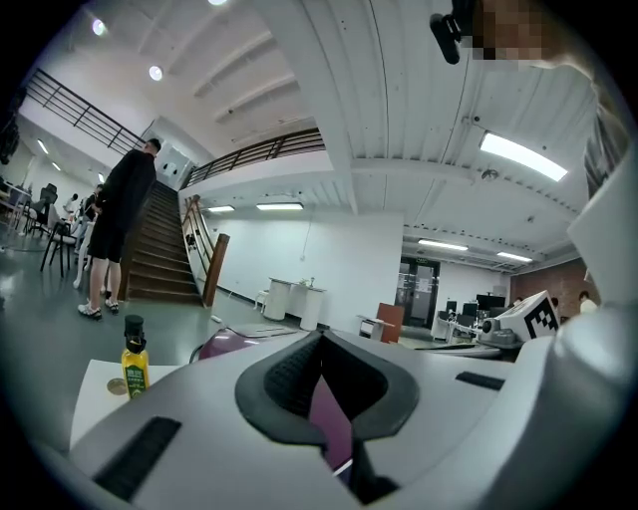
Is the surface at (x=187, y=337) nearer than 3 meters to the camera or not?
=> yes
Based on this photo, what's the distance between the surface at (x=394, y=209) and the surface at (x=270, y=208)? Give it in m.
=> 2.61
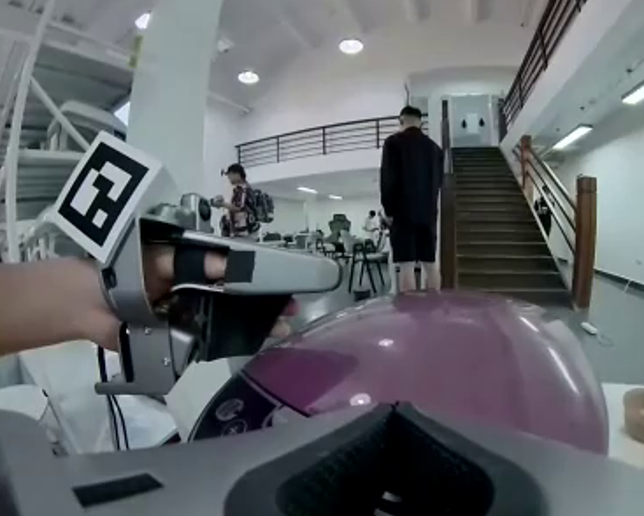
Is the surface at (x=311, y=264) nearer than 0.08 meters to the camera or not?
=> no
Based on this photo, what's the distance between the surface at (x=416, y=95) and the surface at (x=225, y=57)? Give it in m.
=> 5.15
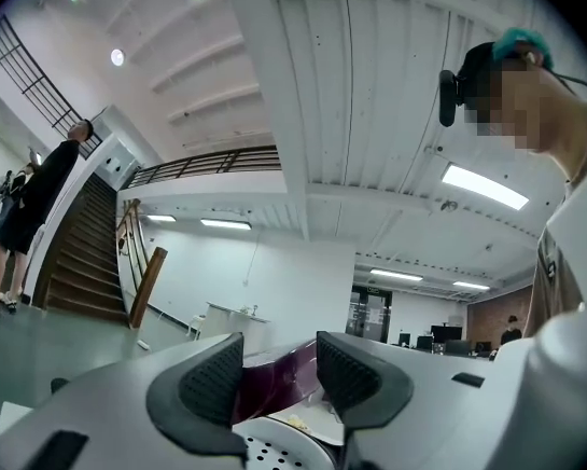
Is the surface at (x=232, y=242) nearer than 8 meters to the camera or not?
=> yes
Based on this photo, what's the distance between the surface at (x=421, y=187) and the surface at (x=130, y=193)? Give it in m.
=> 6.19
